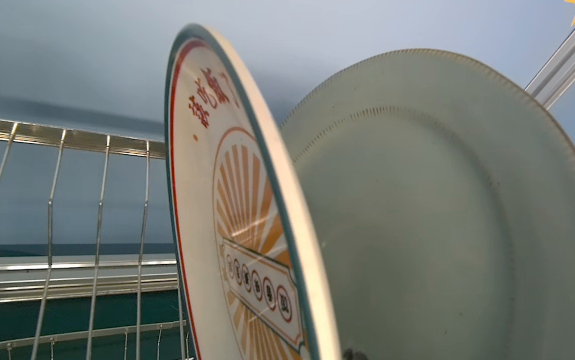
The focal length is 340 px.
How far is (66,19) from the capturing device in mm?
287

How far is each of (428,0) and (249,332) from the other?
35.0cm

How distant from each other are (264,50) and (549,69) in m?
0.43

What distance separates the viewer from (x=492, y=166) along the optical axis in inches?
4.48

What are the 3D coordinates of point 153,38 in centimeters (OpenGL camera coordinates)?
(-11.4, 11.5, -31.1)

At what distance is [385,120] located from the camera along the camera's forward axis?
0.14 m

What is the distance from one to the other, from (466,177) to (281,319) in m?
0.09

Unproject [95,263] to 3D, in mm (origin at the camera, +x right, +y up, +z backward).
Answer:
(-232, -96, -444)

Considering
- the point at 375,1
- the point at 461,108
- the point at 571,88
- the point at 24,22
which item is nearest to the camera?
the point at 461,108

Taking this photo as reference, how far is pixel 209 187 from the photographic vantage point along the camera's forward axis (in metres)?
0.18

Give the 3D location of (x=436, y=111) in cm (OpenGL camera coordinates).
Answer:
(5.9, 2.5, -12.8)

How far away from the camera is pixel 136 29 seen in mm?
303

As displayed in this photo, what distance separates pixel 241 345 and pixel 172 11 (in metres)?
0.26

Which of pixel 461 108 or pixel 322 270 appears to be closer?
pixel 322 270

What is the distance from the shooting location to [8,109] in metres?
0.33

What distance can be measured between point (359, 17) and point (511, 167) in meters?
0.28

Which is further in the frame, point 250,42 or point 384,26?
point 384,26

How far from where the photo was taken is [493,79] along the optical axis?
111mm

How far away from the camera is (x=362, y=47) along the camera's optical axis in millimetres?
367

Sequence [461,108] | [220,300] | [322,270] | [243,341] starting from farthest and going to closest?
[220,300]
[243,341]
[461,108]
[322,270]

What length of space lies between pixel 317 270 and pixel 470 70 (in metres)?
0.10

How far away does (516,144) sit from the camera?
0.351 feet

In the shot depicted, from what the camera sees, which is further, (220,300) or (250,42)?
(250,42)
